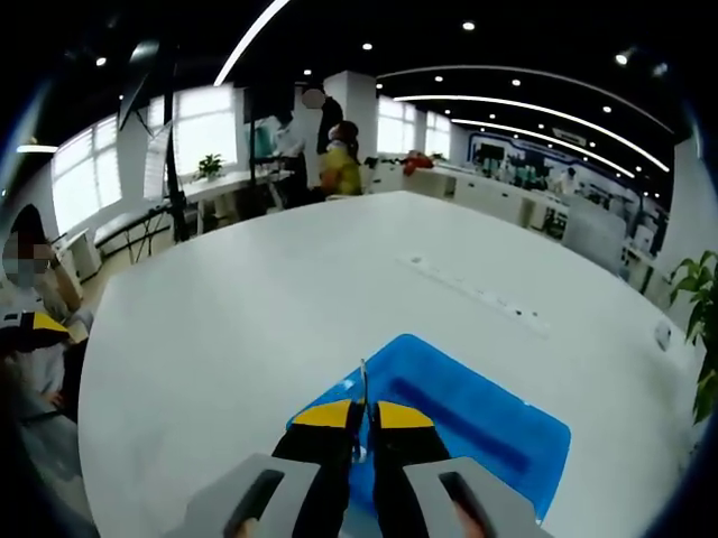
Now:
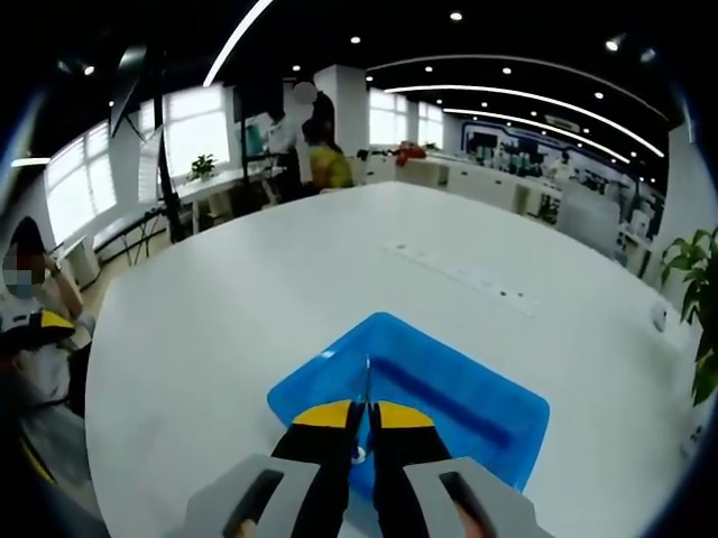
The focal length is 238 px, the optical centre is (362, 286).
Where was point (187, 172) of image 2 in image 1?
[194, 170]
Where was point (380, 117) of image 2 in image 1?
[389, 125]
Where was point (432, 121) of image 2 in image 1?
[440, 131]
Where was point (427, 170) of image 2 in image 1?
[434, 181]
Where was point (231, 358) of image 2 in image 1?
[237, 373]
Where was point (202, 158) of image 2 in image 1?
[210, 158]
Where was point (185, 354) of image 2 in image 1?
[187, 366]
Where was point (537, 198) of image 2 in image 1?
[542, 212]
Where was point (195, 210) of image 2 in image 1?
[201, 209]
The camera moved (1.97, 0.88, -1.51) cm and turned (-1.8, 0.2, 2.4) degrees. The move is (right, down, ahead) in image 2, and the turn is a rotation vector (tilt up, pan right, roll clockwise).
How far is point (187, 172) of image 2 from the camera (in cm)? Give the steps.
In image 1: (194, 170)
Lens distortion: too large to triangulate
Depth by eye ~ 285.0 cm
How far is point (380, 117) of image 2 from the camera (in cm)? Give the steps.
In image 1: (389, 125)
Lens distortion: too large to triangulate
Depth by eye ~ 431.0 cm
